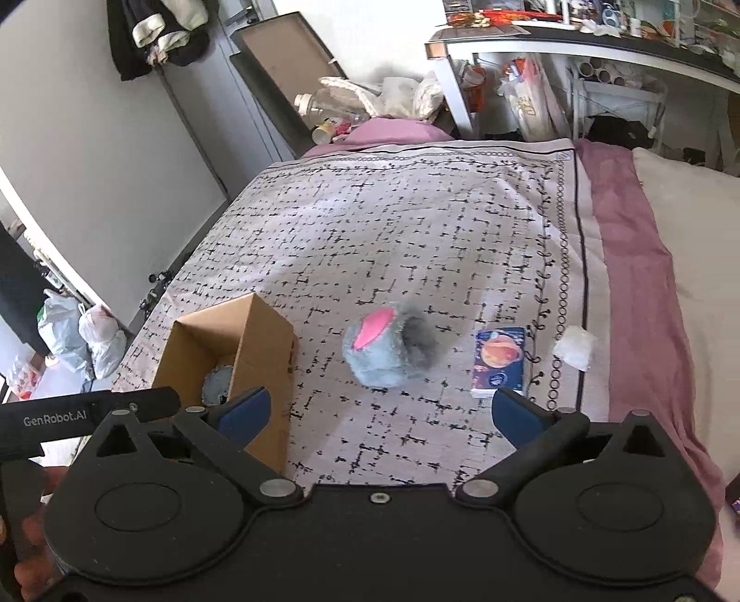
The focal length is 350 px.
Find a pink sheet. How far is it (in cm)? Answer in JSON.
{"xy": [651, 366], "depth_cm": 26.0}
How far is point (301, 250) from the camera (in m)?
0.564
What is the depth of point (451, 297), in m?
0.405
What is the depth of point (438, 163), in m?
0.600
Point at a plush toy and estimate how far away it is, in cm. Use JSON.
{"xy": [389, 348], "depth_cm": 30.6}
